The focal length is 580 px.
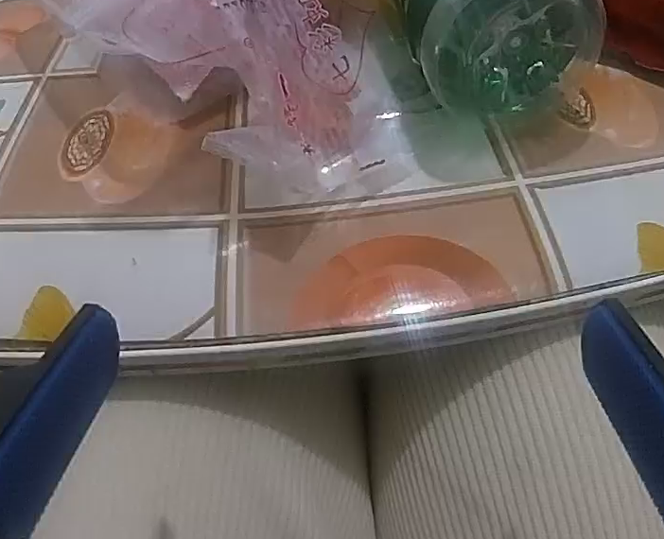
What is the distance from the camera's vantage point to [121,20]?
6.47 inches

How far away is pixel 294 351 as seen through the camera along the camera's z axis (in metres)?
0.17

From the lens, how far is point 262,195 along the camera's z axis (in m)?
0.20

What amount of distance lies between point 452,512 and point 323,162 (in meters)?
0.13

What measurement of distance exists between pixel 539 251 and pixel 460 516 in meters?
0.09

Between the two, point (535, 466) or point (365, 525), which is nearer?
point (535, 466)

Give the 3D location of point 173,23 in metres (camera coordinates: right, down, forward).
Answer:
(-0.050, -0.074, 0.163)

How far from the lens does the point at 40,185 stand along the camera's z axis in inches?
7.91

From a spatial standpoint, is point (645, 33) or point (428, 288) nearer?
point (428, 288)

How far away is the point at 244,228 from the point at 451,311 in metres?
0.07

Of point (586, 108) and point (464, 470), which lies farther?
point (586, 108)

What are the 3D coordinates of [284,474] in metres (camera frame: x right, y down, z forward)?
(-0.016, 0.070, 0.188)

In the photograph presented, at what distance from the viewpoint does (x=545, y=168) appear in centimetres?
19.6

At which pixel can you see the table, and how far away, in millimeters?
(124, 274), 180 millimeters

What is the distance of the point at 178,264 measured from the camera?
0.18 m

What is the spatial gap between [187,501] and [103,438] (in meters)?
0.03

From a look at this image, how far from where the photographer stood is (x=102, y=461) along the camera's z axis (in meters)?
0.17

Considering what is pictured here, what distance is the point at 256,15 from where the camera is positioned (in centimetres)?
16.3
